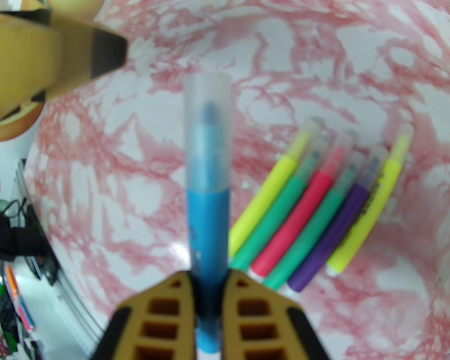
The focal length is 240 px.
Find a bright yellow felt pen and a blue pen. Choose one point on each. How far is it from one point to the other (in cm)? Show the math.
Bright yellow felt pen: pixel (286, 165), depth: about 17.2 cm
Blue pen: pixel (206, 91), depth: about 6.3 cm
Gap in the image plane: about 6.1 cm
Depth gap = 17.2 - 6.3 = 10.9 cm
Straight-line distance = sqrt(gap in the image plane^2 + depth gap^2) = sqrt(6.1^2 + 10.9^2) = 12.5 cm
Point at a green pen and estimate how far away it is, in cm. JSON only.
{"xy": [333, 200], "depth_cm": 15.1}
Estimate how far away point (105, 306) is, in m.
0.255
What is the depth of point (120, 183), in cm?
26.8
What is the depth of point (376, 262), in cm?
13.4
